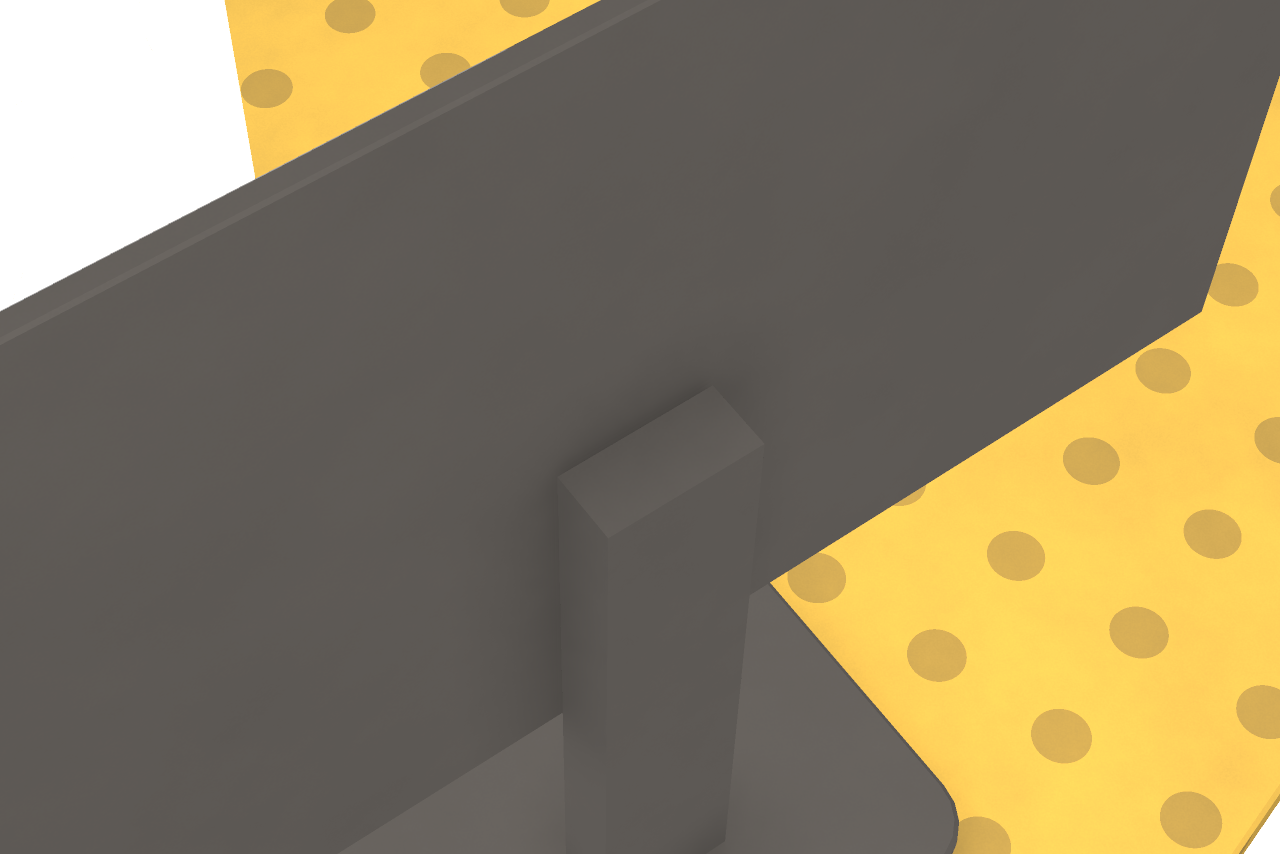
Straight-line distance, the surface at (1268, 124) to the surface at (77, 370): 29.4 inches.
Of the surface at (77, 370) and the surface at (1268, 725), the more remote from the camera is the surface at (1268, 725).
Along the viewing axis, the surface at (1258, 369) lies beyond the surface at (922, 390) by 9.9 inches.
The surface at (1232, 237) has a depth from the camera of 44.8 inches.
